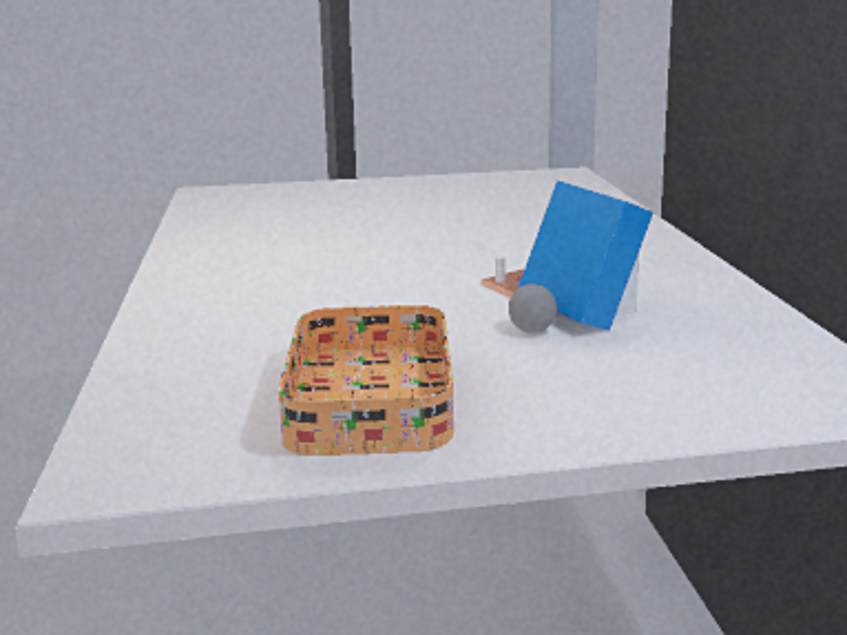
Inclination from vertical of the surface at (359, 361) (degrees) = 90°
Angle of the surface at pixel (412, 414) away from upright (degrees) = 0°
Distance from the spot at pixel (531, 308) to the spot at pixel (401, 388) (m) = 0.193 meters
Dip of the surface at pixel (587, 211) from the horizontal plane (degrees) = 66°
